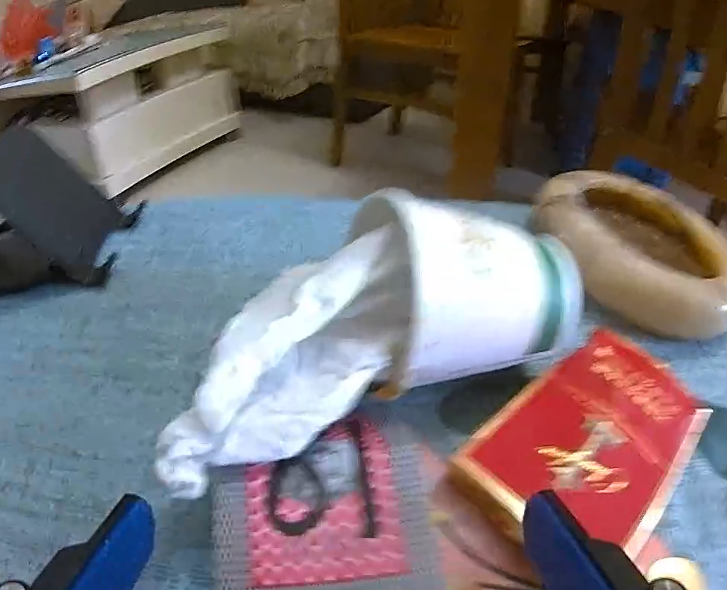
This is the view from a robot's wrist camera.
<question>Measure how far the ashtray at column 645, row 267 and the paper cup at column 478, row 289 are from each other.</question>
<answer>Roughly 11.6 centimetres.</answer>
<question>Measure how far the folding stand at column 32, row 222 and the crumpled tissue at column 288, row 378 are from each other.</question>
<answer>Roughly 16.8 centimetres.</answer>
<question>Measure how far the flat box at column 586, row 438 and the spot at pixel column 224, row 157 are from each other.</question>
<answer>Roughly 150.4 centimetres.</answer>
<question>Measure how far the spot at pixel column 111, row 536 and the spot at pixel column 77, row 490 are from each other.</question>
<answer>Roughly 6.9 centimetres.</answer>
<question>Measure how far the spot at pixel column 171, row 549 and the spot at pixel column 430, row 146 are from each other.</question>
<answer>Roughly 155.0 centimetres.</answer>
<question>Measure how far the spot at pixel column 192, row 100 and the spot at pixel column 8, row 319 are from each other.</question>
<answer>Roughly 138.6 centimetres.</answer>
